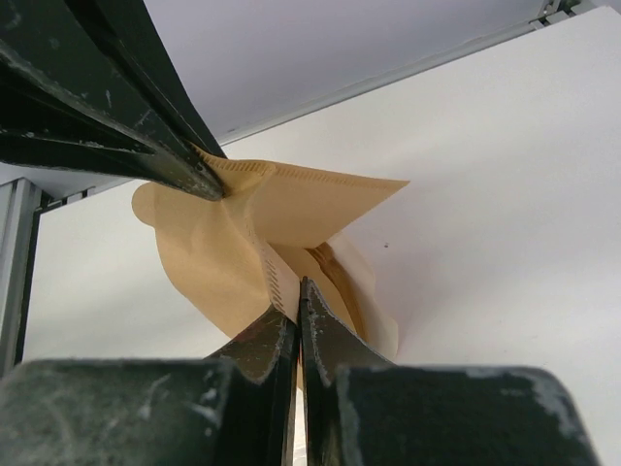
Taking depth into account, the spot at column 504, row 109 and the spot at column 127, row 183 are 16.9 inches apart.
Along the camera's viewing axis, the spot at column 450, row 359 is 11.6 inches out.
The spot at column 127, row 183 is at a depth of 18.0 inches.
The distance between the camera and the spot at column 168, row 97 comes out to 4.6 inches.
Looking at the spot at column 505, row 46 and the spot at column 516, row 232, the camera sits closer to the spot at column 516, row 232.
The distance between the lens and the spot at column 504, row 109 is 15.2 inches.
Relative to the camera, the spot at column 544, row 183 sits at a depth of 13.4 inches.
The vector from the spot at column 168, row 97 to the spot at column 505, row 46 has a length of 17.2 inches.
